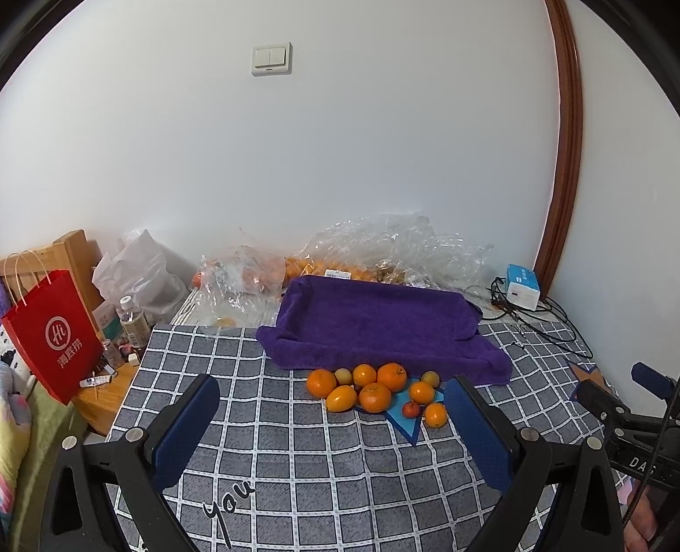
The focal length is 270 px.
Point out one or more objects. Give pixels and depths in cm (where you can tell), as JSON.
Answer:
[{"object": "purple towel", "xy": [376, 322], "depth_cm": 48.4}, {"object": "red paper bag", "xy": [55, 332]}]

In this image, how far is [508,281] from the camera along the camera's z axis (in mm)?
615

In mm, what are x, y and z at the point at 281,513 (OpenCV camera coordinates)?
(-57, 236, 187)

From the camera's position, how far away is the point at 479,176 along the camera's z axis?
59.3 cm

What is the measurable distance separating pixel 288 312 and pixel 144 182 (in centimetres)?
55.7

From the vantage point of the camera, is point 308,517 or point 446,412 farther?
point 446,412

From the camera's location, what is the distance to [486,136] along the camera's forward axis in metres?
0.545

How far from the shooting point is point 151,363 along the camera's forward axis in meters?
0.337

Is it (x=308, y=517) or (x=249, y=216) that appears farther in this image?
(x=249, y=216)

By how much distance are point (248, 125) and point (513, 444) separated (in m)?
0.670

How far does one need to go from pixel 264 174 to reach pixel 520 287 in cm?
66.6

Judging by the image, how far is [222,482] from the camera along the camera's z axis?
0.673 feet

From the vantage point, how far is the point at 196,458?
0.735 ft

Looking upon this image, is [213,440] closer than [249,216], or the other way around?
[213,440]

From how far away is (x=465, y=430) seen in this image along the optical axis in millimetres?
80

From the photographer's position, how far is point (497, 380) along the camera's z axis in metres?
0.355

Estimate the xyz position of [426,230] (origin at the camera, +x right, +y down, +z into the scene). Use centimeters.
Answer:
(20.9, -11.2, 63.0)

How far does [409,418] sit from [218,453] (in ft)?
0.803
